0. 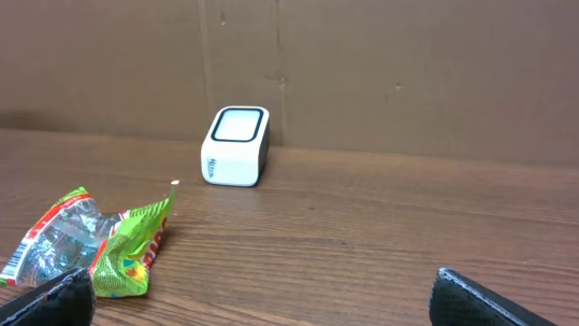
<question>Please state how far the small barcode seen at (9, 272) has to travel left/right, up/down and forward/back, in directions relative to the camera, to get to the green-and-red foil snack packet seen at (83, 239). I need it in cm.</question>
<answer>right by 4.9, then up by 2.2, then forward by 4.3</answer>
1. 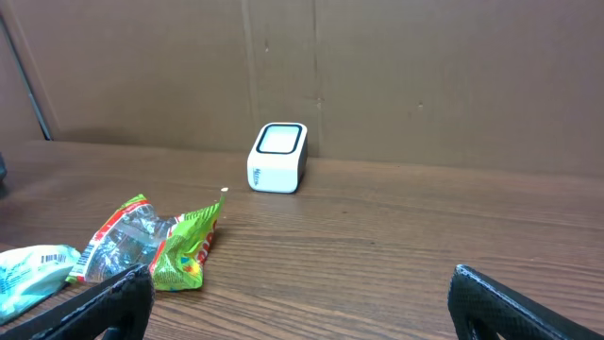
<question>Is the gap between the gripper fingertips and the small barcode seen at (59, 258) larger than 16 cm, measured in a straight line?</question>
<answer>yes</answer>
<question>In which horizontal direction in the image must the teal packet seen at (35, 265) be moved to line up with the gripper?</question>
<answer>right</answer>
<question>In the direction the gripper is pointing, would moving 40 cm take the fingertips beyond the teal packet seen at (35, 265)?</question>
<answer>yes</answer>
